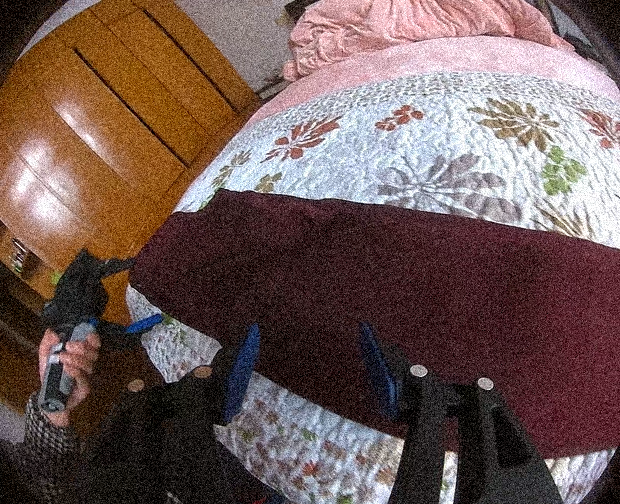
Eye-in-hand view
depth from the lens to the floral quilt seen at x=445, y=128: 23.4 centimeters
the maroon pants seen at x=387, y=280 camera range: 17.1 centimeters
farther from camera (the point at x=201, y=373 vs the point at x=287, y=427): the point at x=287, y=427
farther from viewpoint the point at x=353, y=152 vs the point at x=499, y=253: the point at x=353, y=152
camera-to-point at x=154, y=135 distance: 135.0 centimeters
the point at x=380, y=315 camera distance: 15.9 centimeters
